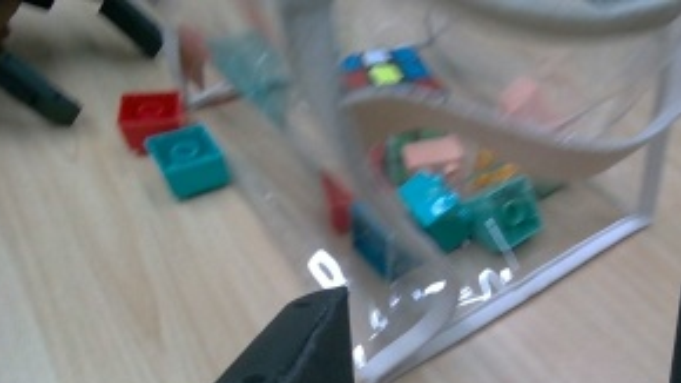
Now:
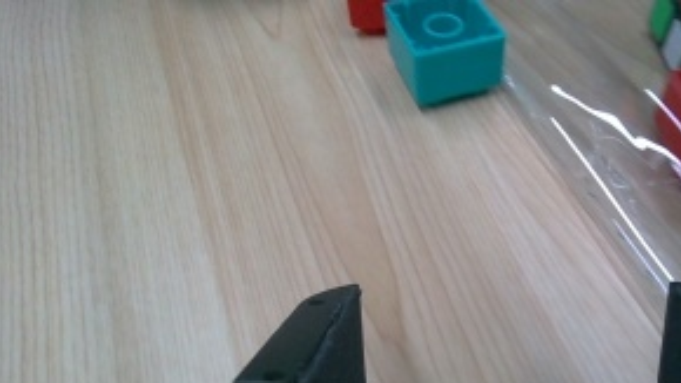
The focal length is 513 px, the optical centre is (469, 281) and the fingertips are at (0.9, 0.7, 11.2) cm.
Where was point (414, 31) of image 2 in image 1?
[165, 156]
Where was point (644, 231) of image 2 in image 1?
[311, 256]
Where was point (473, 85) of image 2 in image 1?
[207, 184]
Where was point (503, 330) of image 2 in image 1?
[221, 321]
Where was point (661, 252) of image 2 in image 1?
[319, 266]
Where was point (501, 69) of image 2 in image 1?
[226, 172]
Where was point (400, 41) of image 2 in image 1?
[156, 162]
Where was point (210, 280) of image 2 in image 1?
[30, 319]
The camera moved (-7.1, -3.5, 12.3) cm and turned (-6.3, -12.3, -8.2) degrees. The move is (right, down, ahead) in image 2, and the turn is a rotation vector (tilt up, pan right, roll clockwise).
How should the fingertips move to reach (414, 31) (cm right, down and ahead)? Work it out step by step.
In image 1: (165, 156)
Lens distortion: small
Corrected for the turn = (165, 156) rotated by (6.3, 12.3, 8.2) degrees = (314, 76)
Disparity in x = 314 − 414 = -100 px
Pixels from centre = 314 − 469 = -155 px
Depth = (focal length × move right − pixels from centre × move ahead) / disparity = (513 × (-7.1) − (-155) × 12.3) / (-100) = (-3642.3 − (-1906.5)) / (-100) = -1735.8 / (-100) = 17.4 cm
Right of the camera = (x − centre x) × depth / focal length = (414 − 469) × 17.4 / 513 = -1.9 cm
Down from the camera = (y − centre y) × depth / focal length = (31 − 281) × 17.4 / 513 = -8.5 cm
Offset = (right, down, depth) − fingertips = (-1.9, -8.5, 17.4) − (0.9, 0.7, 11.2) = (-2.8, -9.2, 6.2) cm
Between the fingers? no
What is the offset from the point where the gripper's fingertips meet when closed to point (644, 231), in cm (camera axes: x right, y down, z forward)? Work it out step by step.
In image 1: (311, 256)
Lens distortion: small
Corrected for the turn = (311, 256) rotated by (6.3, 12.3, 8.2) degrees = (433, 187)
Disparity in x = 433 − 644 = -211 px
Pixels from centre = 433 − 469 = -36 px
Depth = (focal length × move right − pixels from centre × move ahead) / disparity = (513 × (-7.1) − (-36) × 12.3) / (-211) = (-3642.3 − (-442.8)) / (-211) = -3199.5 / (-211) = 15.2 cm
Right of the camera = (x − centre x) × depth / focal length = (644 − 469) × 15.2 / 513 = 5.2 cm
Down from the camera = (y − centre y) × depth / focal length = (231 − 281) × 15.2 / 513 = -1.5 cm
Offset = (right, down, depth) − fingertips = (5.2, -1.5, 15.2) − (0.9, 0.7, 11.2) = (4.3, -2.2, 4.0) cm
Between the fingers? no
